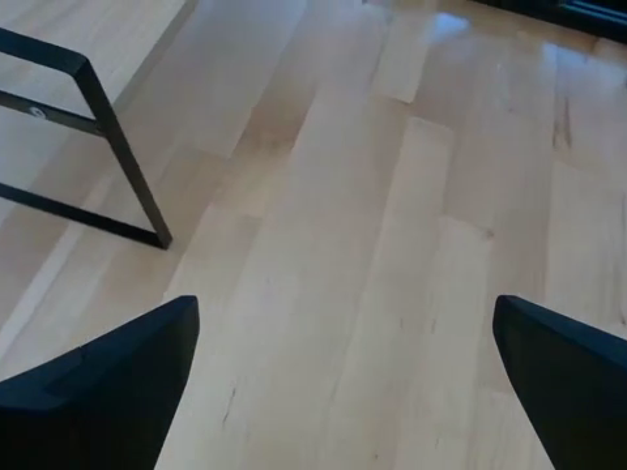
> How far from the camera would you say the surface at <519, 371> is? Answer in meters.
Around 0.095 metres
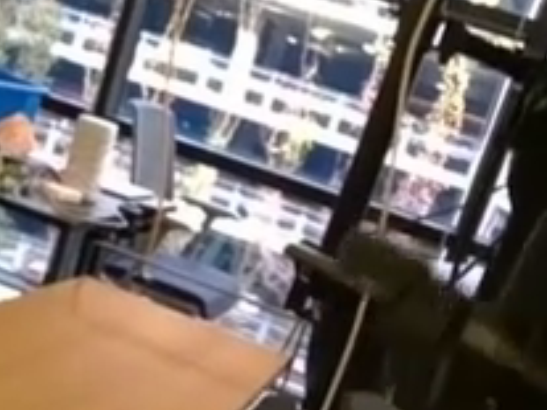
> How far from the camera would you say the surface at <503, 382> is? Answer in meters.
Around 0.335 metres
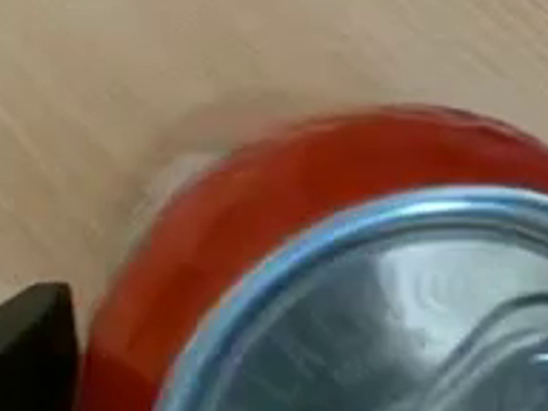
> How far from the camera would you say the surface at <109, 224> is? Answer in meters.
Around 0.195 metres
